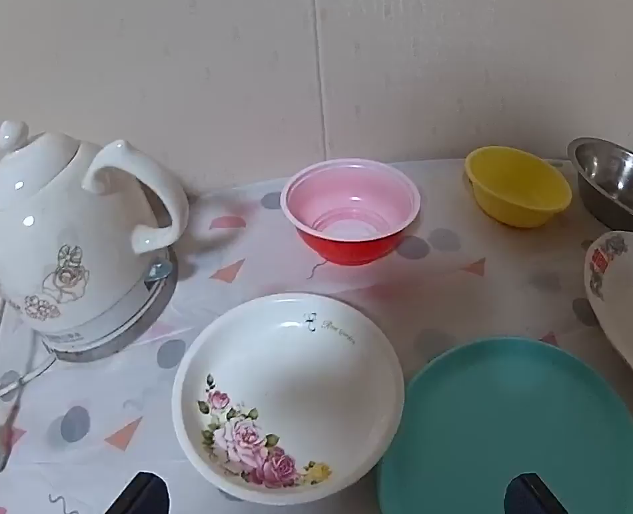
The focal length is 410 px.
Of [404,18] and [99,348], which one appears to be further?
[404,18]

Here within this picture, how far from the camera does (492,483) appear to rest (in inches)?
8.81

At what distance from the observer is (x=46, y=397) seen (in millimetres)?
286

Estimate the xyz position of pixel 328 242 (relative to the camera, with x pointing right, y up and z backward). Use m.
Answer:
(0.010, 0.012, -0.349)

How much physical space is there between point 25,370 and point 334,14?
0.447 metres

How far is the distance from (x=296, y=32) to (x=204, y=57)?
8.9 centimetres

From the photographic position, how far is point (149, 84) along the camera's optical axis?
352 mm

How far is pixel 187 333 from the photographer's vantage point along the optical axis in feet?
1.070

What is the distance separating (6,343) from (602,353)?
57.8cm

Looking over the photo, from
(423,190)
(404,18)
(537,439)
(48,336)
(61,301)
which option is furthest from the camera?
(423,190)

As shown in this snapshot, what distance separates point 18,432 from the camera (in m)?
0.262

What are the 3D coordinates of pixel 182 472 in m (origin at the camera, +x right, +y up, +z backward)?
(-0.094, -0.143, -0.242)

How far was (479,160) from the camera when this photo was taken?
0.442 m

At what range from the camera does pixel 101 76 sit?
1.076ft

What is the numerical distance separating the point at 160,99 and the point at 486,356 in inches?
14.79

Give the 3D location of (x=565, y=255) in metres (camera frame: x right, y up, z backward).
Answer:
(0.263, 0.015, -0.382)

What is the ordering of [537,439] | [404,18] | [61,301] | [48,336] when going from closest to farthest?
[537,439] → [61,301] → [48,336] → [404,18]

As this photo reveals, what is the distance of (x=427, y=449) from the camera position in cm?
24.2

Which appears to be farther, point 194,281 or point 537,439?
point 194,281

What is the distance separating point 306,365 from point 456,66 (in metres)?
0.372

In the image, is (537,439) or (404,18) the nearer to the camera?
(537,439)

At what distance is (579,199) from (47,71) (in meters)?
0.618

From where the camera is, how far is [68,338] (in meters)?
0.310
